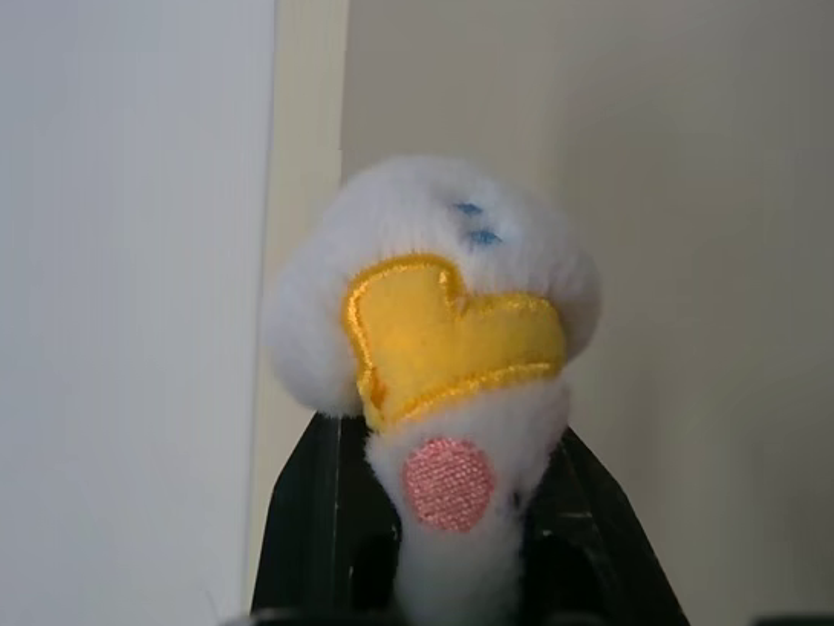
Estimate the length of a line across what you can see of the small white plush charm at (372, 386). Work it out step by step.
Actual size ≈ 3.6 cm
Edge pixels: (271, 359), (559, 436)
Size in pixels = √((559 − 271)² + (436 − 359)²) = 298 px
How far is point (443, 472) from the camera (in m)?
0.061
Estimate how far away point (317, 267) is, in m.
0.072
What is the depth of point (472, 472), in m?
0.061
